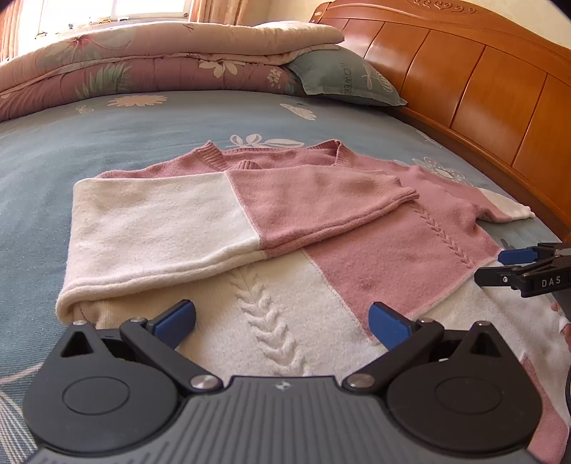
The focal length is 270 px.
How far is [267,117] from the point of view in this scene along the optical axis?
488 mm

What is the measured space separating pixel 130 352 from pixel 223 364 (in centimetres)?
5.3

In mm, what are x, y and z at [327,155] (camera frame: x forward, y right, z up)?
(367, 65, 124)

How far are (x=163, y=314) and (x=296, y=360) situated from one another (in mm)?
72

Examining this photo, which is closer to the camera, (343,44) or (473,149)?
(473,149)

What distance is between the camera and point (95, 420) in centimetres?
3.7

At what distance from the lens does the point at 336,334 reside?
148 mm

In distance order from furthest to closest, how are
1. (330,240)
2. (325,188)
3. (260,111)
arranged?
(260,111), (325,188), (330,240)

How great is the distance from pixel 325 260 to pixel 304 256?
1.6 centimetres

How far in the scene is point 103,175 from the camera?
0.702ft

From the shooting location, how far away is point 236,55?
683 mm

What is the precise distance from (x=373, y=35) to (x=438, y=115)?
0.548 metres

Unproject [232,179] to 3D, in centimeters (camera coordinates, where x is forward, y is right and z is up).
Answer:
(25.4, -4.9, 6.0)

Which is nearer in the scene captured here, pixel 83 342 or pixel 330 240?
pixel 83 342

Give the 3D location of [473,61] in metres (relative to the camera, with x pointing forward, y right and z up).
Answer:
(0.577, 0.664, 0.623)

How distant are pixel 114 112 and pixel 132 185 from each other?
1.132 feet

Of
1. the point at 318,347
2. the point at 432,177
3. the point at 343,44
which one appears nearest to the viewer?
the point at 318,347

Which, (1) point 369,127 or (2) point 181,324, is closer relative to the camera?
(2) point 181,324

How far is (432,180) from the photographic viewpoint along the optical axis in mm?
400

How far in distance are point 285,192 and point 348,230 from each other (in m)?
0.073

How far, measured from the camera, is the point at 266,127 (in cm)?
43.4

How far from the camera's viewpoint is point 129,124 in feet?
1.195

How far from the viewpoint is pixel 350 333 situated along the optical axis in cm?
15.0
